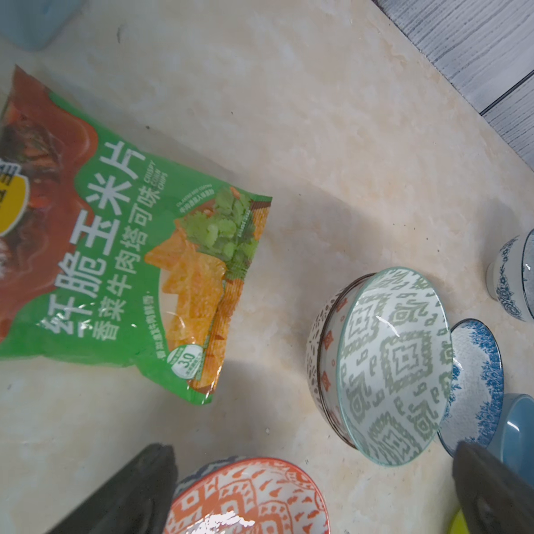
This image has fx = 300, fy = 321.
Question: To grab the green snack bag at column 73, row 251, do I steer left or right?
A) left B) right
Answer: A)

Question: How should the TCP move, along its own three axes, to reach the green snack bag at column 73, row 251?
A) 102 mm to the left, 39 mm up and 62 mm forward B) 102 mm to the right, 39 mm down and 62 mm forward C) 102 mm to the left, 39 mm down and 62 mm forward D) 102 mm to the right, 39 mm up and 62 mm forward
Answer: A)

